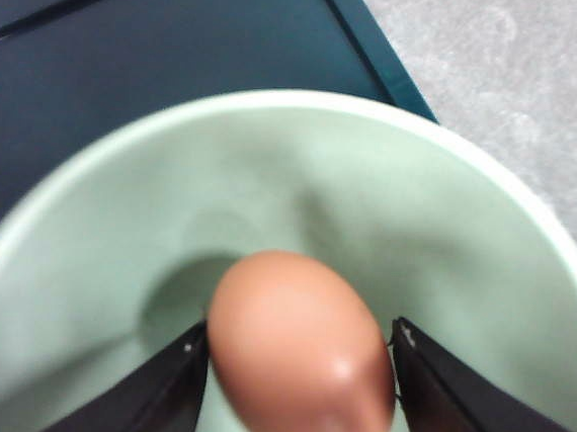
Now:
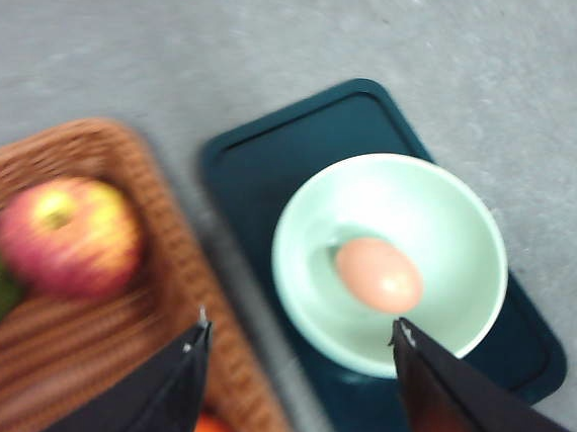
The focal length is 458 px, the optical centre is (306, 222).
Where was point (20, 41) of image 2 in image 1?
out of view
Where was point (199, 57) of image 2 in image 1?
out of view
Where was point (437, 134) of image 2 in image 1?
[426, 29]
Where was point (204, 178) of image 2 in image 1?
out of view
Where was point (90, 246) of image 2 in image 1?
out of view
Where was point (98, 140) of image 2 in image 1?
out of view
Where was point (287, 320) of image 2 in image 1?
out of view
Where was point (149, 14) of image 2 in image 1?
out of view
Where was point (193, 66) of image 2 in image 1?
out of view
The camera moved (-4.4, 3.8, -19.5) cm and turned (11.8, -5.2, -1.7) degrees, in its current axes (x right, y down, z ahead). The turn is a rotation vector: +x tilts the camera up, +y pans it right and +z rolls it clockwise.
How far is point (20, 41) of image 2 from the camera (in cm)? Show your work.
In image 1: out of view, so can't triangulate
Estimated depth ≈ 39.0 cm
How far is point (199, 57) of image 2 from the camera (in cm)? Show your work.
In image 1: out of view, so can't triangulate
Estimated depth ≈ 39.3 cm
